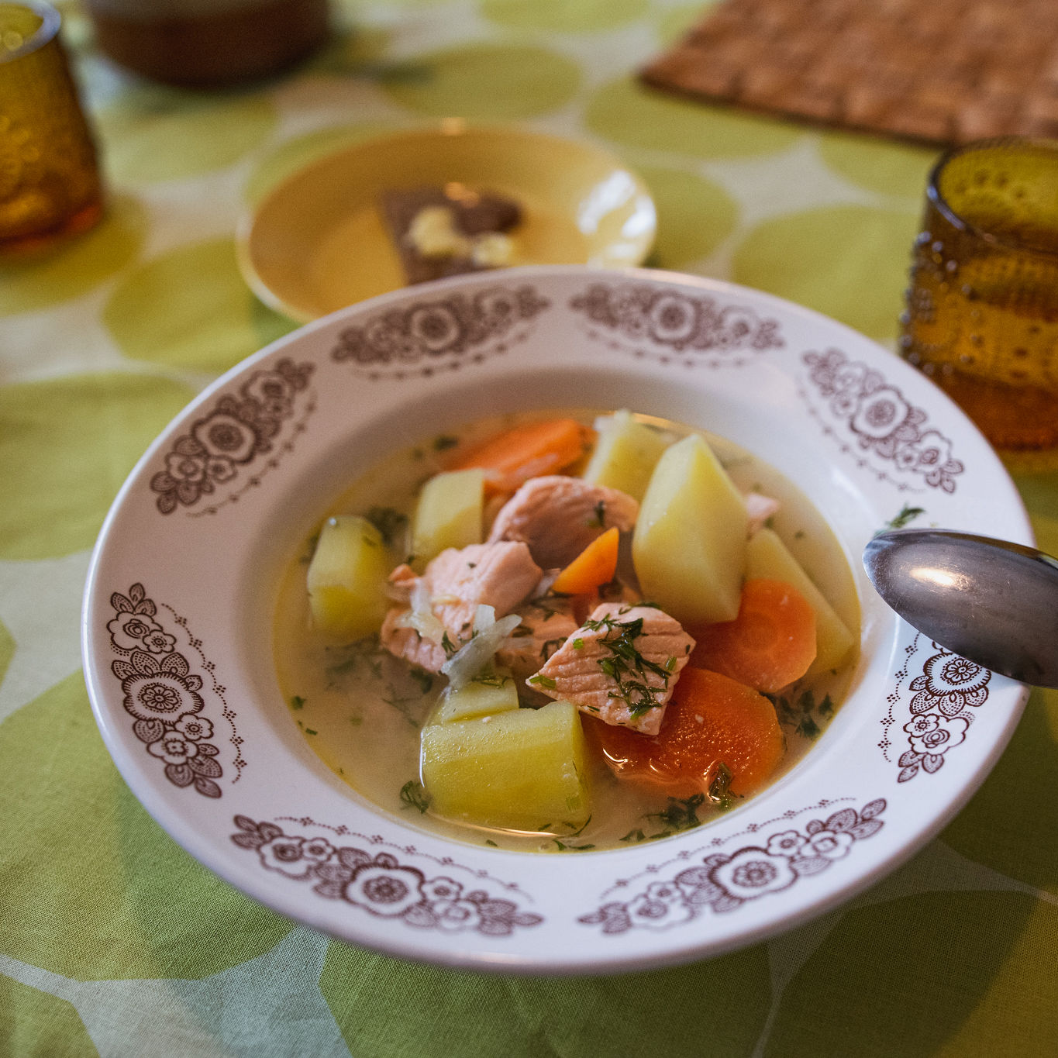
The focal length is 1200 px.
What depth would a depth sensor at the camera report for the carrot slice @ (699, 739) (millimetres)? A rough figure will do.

269

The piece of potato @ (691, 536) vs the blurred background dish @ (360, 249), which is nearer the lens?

piece of potato

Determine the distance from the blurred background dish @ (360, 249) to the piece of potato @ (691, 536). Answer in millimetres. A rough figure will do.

204

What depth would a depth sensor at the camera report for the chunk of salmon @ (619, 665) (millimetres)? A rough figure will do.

264

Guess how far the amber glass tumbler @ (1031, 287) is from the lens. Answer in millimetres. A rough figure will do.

324

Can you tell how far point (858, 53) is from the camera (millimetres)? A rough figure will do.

521

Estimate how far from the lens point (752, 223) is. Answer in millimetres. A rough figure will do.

443

